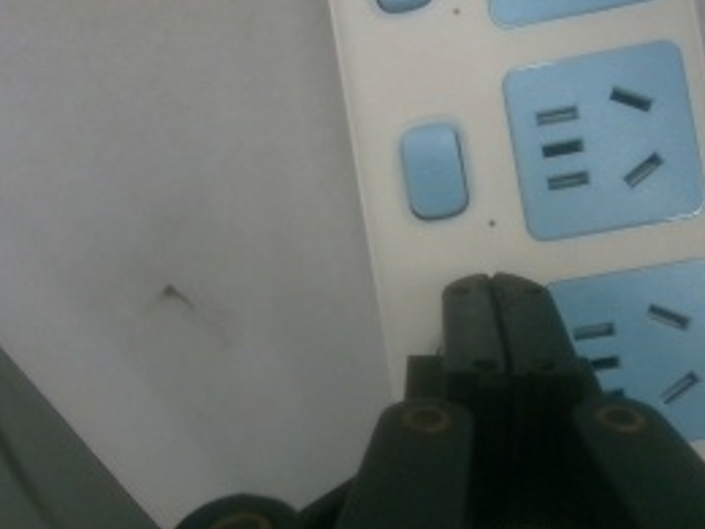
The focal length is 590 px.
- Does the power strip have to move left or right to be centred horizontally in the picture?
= left
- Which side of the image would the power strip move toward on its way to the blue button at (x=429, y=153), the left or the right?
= left
